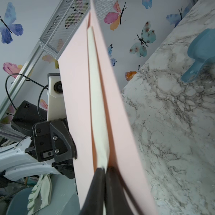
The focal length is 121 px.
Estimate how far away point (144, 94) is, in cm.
45.7
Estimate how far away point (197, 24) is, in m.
0.431
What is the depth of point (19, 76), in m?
0.509
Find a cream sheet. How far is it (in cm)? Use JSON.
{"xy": [96, 111], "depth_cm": 8.9}
